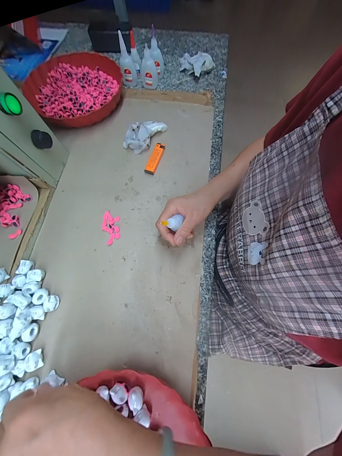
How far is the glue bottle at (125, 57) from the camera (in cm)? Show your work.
Edge pixels: (119, 29), (131, 86)
True size ≈ 14.9 cm
Size in the image = √((131 − 119)² + (86 − 29)²) = 58 px
Focal length ≈ 160 px
Distance = focal length × true size ÷ size in the image = 160 × 14.9 ÷ 58 = 41.1 cm
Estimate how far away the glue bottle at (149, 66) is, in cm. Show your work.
Edge pixels: (145, 43), (153, 89)
True size ≈ 12.5 cm
Size in the image = √((153 − 145)² + (89 − 43)²) = 47 px
Distance = focal length × true size ÷ size in the image = 160 × 12.5 ÷ 47 = 42.6 cm
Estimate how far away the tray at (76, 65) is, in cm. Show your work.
Edge pixels: (22, 90), (121, 90)
True size ≈ 25.6 cm
Size in the image = 121 − 22 = 99 px
Distance = focal length × true size ÷ size in the image = 160 × 25.6 ÷ 99 = 41.4 cm
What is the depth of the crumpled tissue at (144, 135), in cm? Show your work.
Edge pixels: (123, 146), (166, 125)
True size ≈ 11.3 cm
Size in the image = √((166 − 123)² + (146 − 125)²) = 48 px
Distance = focal length × true size ÷ size in the image = 160 × 11.3 ÷ 48 = 37.7 cm
